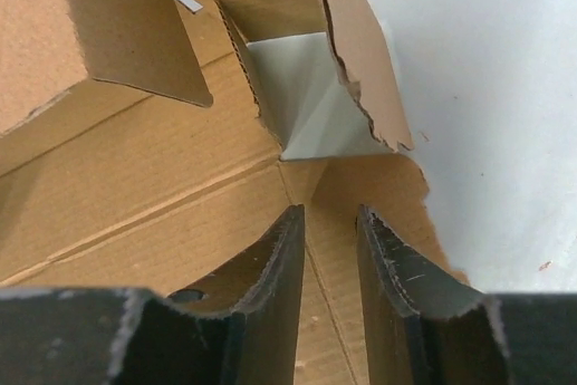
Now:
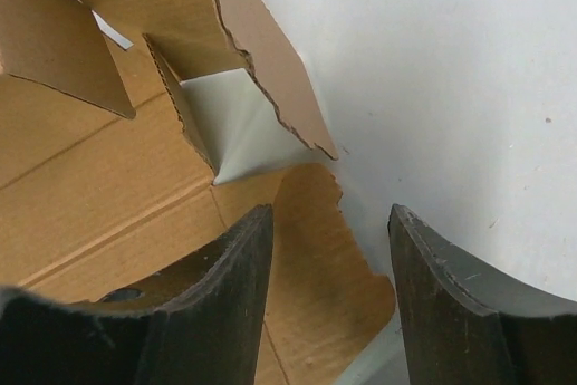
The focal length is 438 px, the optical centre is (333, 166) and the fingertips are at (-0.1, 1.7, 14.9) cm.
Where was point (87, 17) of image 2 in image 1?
out of view
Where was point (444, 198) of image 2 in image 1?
[530, 200]
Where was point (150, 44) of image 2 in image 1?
[221, 9]
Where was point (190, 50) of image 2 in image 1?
[261, 15]
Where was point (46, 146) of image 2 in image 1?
[110, 105]
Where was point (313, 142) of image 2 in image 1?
[396, 142]
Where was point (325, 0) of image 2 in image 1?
out of view
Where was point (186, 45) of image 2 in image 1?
[259, 10]
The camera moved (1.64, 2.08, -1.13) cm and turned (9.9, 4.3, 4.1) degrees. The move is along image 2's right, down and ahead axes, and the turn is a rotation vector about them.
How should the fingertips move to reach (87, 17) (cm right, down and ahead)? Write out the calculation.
In image 1: out of view, so can't triangulate
Depth ≈ 13.6 cm
Right of the camera = (x − centre x) × depth / focal length = (87 − 333) × 13.6 / 438 = -7.6 cm
Down from the camera = (y − centre y) × depth / focal length = (17 − 166) × 13.6 / 438 = -4.6 cm
Offset = (right, down, depth) − fingertips = (-7.6, -4.6, 13.6) − (-0.1, 1.7, 14.9) = (-7.5, -6.3, -1.3) cm
Between the fingers? no
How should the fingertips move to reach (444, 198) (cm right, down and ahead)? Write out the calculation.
In image 1: (530, 200)
Lens distortion: small
Without the rotation = (530, 200) rotated by (-9.9, -4.3, -4.1) degrees = (501, 262)
Shift in y = 262 − 198 = 64 px
Pixels from centre = 262 − 166 = 96 px
Depth = (focal length × move down − pixels from centre × move ahead) / shift = (438 × 2.08 − 96 × (-1.13)) / 64 = (911.04 − (-108.48)) / 64 = 1019.52 / 64 = 15.9 cm
Right of the camera = (x − centre x) × depth / focal length = (444 − 333) × 15.9 / 438 = 4.0 cm
Down from the camera = (y − centre y) × depth / focal length = (198 − 166) × 15.9 / 438 = 1.2 cm
Offset = (right, down, depth) − fingertips = (4.0, 1.2, 15.9) − (-0.1, 1.7, 14.9) = (4.1, -0.5, 1.0) cm
Between the fingers? maybe
